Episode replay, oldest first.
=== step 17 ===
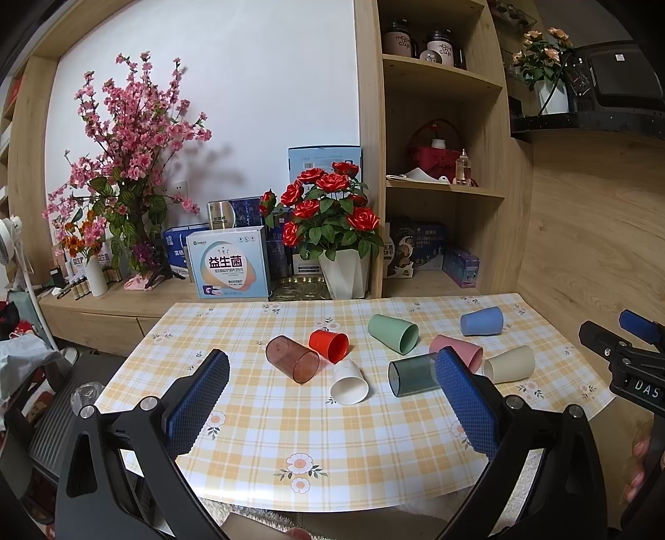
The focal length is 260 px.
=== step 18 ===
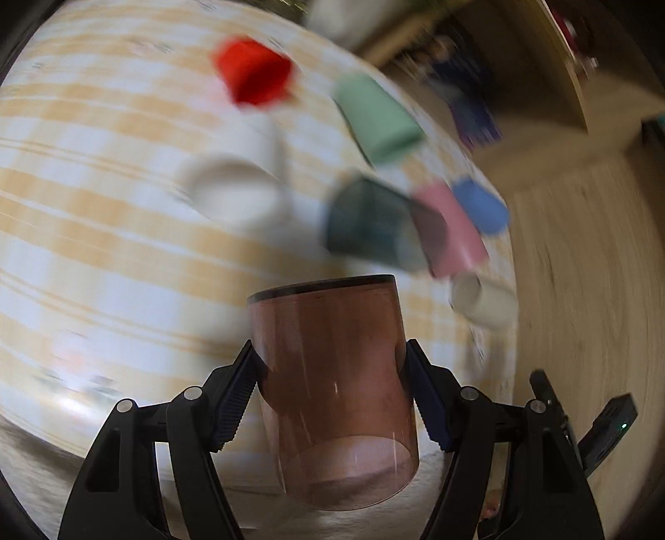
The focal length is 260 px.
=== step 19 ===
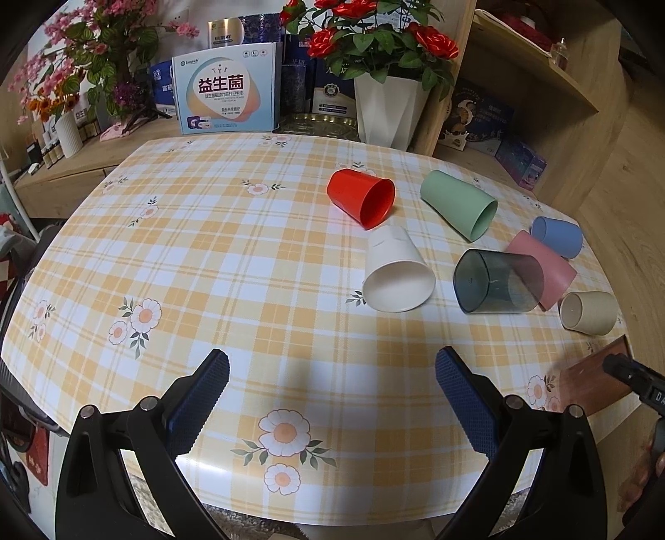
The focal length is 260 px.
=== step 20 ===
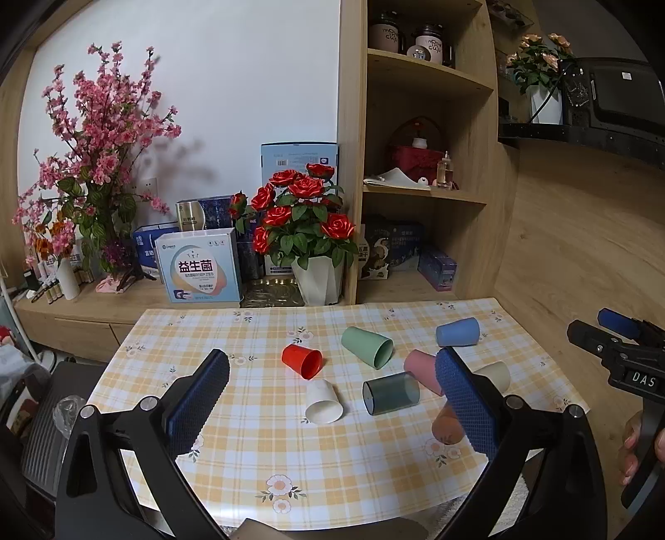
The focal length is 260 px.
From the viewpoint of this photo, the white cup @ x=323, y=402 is 38.9 centimetres away.
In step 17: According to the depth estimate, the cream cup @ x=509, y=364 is 38.8 centimetres from the camera.
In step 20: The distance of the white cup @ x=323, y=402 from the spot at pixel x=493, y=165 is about 77.5 centimetres.
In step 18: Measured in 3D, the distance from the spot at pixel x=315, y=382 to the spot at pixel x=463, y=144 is 73.2 centimetres.
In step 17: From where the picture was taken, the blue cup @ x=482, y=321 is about 54.4 centimetres away.
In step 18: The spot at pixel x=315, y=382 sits 8.1 centimetres from the camera.
